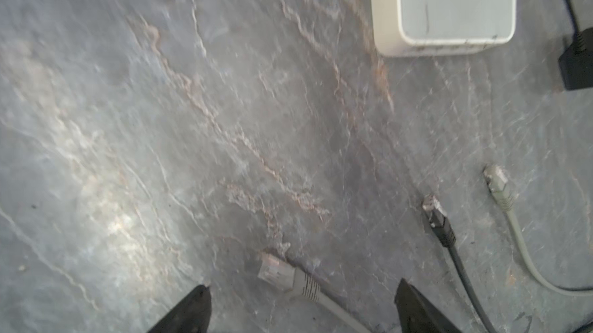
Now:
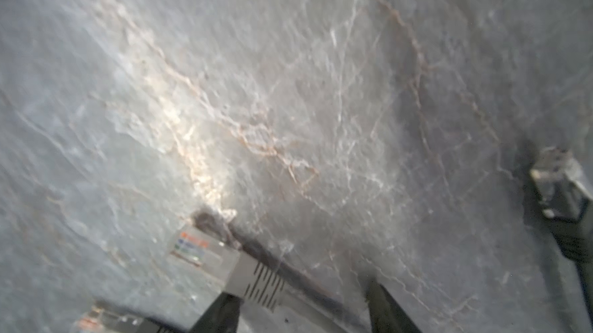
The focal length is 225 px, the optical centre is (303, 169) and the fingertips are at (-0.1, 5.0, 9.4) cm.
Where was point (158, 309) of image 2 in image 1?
[228, 328]
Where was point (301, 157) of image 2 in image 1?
[325, 208]
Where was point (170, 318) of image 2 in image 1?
out of view
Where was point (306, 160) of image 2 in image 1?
[328, 209]
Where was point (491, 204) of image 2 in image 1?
[410, 224]
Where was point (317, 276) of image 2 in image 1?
[332, 281]
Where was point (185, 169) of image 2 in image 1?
[265, 221]
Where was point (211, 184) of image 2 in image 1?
[278, 228]
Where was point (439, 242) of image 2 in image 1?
[391, 248]
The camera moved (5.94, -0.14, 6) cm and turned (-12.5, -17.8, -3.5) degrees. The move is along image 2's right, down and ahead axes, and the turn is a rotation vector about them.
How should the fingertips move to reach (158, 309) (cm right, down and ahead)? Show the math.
In image 1: (228, 328)
Lens distortion: small
With the camera's turn undone = (228, 328) rotated by (12.5, 17.8, 3.5) degrees = (298, 255)
Disparity in x = 298 − 158 = 140 px
Pixels from centre = 298 − 303 = -5 px
Depth = (focal length × move right − pixels from centre × move ahead) / disparity = (225 × 5.94 − (-5) × 6) / 140 = (1336.5 − (-30)) / 140 = 1366.5 / 140 = 9.8 cm
Right of the camera ≈ -6.3 cm
Down from the camera ≈ 5.7 cm
Offset = (right, down, depth) − fingertips = (-6.3, 5.7, 9.8) − (-0.1, 5.0, 9.4) = (-6.2, 0.7, 0.4) cm
Between the fingers? no
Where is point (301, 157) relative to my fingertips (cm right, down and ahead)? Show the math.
In image 1: (325, 208)
Lens distortion: small
With the camera's turn undone = (325, 208) rotated by (12.5, 17.8, 3.5) degrees = (398, 163)
Disparity in x = 398 − 301 = 97 px
Pixels from centre = 398 − 303 = 95 px
Depth = (focal length × move right − pixels from centre × move ahead) / disparity = (225 × 5.94 − 95 × 6) / 97 = (1336.5 − 570) / 97 = 766.5 / 97 = 7.9 cm
Right of the camera = (x − centre x) × depth / focal length = (301 − 303) × 7.9 / 225 = -0.1 cm
Down from the camera = (y − centre y) × depth / focal length = (157 − 169) × 7.9 / 225 = -0.4 cm
Offset = (right, down, depth) − fingertips = (-0.1, -0.4, 7.9) − (-0.1, 5.0, 9.4) = (0.0, -5.4, -1.5) cm
Between the fingers? no
